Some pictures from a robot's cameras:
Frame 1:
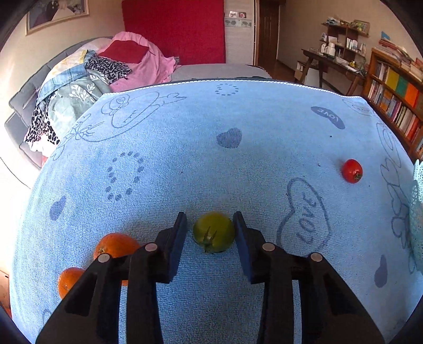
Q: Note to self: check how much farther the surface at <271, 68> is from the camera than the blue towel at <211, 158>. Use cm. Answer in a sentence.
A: Subtracting the depth of the blue towel at <211, 158> from that of the surface at <271, 68> gives 285.4 cm.
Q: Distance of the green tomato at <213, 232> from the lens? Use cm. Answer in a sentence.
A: The estimated depth of the green tomato at <213, 232> from the camera is 10.1 cm.
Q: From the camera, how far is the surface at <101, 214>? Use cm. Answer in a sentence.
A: The depth of the surface at <101, 214> is 13.0 cm.
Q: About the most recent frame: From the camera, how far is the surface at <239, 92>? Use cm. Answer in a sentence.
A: The distance from the camera to the surface at <239, 92> is 28.7 cm.
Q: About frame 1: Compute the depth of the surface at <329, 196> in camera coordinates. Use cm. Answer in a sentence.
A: The surface at <329, 196> sits 13.5 cm from the camera.
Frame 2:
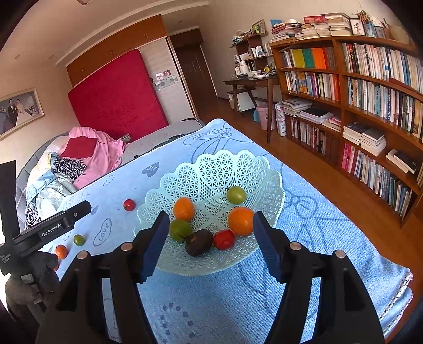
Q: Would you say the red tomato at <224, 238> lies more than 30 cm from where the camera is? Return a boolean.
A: False
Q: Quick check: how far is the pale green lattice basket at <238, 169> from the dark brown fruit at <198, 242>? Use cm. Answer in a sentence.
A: The estimated distance from the dark brown fruit at <198, 242> to the pale green lattice basket at <238, 169> is 14.0 cm.
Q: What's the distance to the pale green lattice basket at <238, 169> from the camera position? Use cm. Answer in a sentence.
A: The image puts the pale green lattice basket at <238, 169> at a depth of 27.5 cm.
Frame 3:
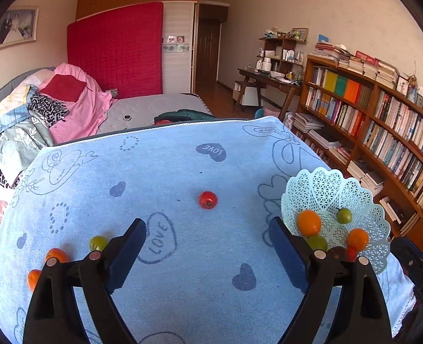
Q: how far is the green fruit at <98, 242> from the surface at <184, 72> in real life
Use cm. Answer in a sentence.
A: The straight-line distance between the surface at <184, 72> and the green fruit at <98, 242> is 332.9 cm.
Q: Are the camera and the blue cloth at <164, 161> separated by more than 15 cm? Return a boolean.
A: True
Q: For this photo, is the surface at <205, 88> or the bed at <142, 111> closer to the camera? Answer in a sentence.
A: Between the surface at <205, 88> and the bed at <142, 111>, the lens is nearest to the bed at <142, 111>.
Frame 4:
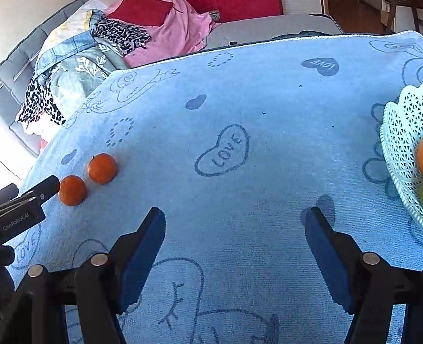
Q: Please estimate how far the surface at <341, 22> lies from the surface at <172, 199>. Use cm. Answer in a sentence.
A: The distance of the surface at <341, 22> from the surface at <172, 199> is about 354.6 cm.
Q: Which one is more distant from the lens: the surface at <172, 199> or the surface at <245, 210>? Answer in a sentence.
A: Depth comparison of the surface at <172, 199> and the surface at <245, 210>: the farther is the surface at <172, 199>.
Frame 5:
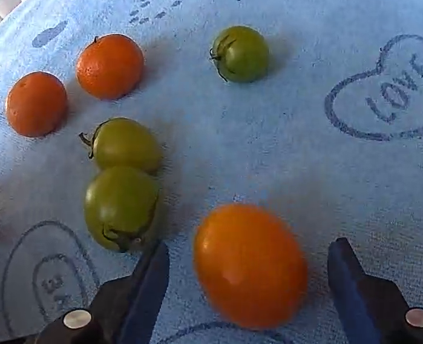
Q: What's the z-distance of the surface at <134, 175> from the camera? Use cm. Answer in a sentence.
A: The surface at <134, 175> is at a depth of 14.2 cm.
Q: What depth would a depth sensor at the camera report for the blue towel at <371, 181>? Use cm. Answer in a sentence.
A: The depth of the blue towel at <371, 181> is 14.2 cm.
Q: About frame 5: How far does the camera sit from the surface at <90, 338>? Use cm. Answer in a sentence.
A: The z-distance from the camera to the surface at <90, 338> is 7.4 cm.
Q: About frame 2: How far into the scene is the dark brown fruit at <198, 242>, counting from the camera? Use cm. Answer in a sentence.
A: From where the picture was taken, the dark brown fruit at <198, 242> is about 19.0 cm away.
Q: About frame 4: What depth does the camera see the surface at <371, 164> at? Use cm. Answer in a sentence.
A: From the lens, the surface at <371, 164> is about 19.5 cm away.
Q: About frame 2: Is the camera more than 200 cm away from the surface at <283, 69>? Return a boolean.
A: False
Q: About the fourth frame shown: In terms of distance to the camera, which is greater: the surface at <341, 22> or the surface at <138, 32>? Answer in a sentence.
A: Comparing how far the surface at <341, 22> and the surface at <138, 32> are from the camera, the farther is the surface at <341, 22>.
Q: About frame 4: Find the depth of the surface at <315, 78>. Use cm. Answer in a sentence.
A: The surface at <315, 78> lies at roughly 31.3 cm from the camera.
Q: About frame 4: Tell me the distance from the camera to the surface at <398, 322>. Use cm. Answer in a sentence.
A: From where the picture was taken, the surface at <398, 322> is about 10.3 cm away.
